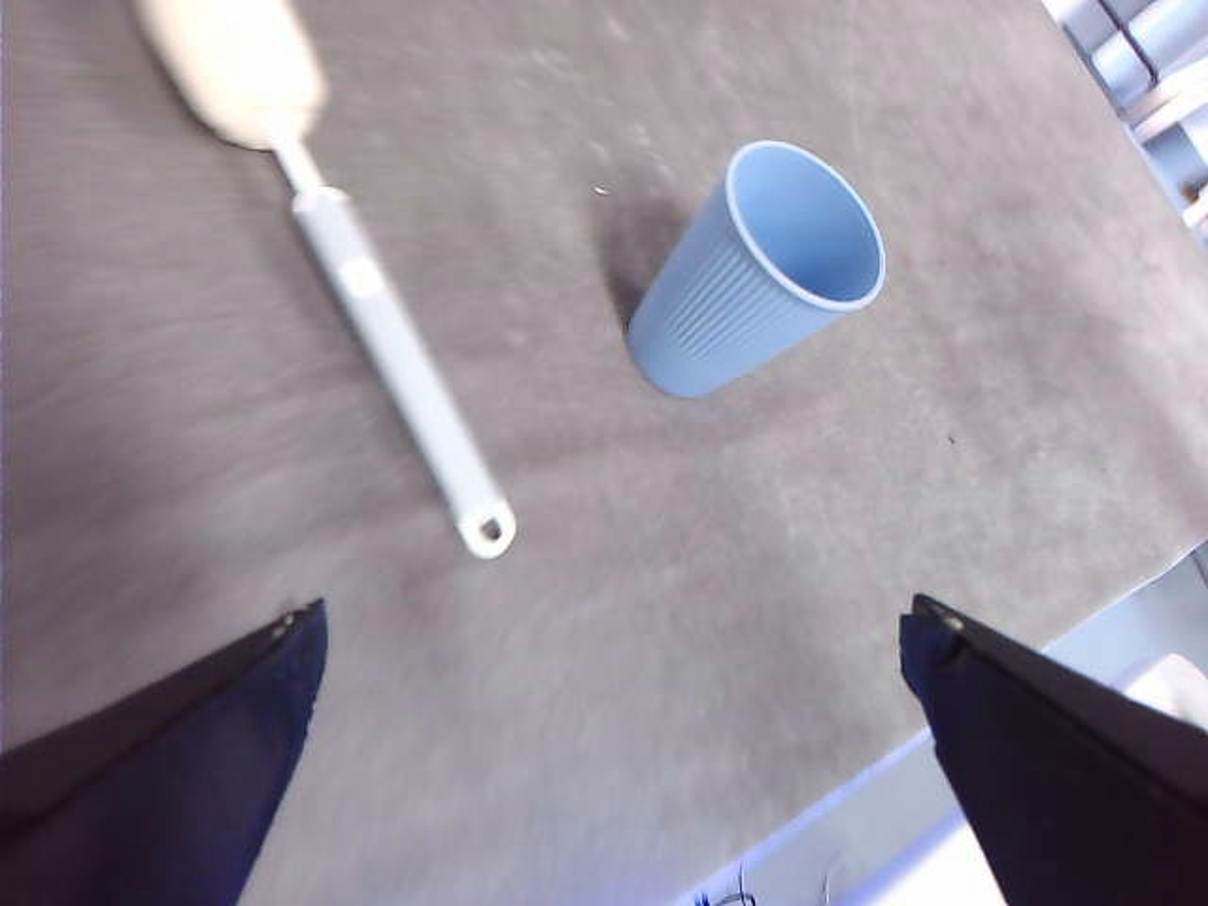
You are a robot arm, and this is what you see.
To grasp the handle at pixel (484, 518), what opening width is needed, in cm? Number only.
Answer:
2.1
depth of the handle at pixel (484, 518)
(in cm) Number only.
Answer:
34.6
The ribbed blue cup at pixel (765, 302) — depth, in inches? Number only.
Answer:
13.6
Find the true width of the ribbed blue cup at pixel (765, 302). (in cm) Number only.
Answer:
7.0
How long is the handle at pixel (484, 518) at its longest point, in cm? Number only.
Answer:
17.0
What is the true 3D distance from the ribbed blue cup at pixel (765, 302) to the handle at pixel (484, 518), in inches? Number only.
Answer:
5.6
